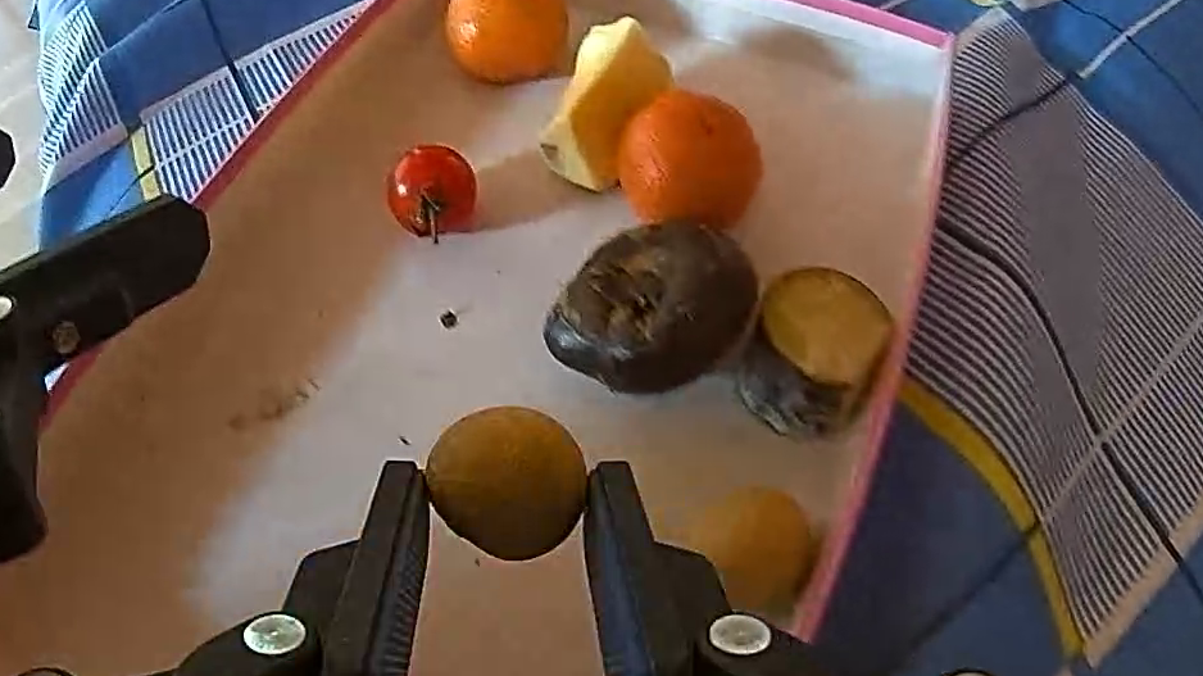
1. Suppose the dark brown fruit at column 650, row 305 gets packed so it sits right over the small red fruit at column 432, row 187. In the photo, does the dark brown fruit at column 650, row 305 move right or left?
left
2. With the photo rotated by two full turns, is the yellowish round fruit at column 759, row 540 to the right or left of the small red fruit at column 432, row 187?
right
3. After rotating the image 180 degrees, would the yellow fruit wedge be shown lower than the small brown round fruit at column 505, row 498?
yes
4. With focus locked on the yellow fruit wedge, does the small brown round fruit at column 505, row 498 sit in front of the focus or behind the focus?
in front of the focus
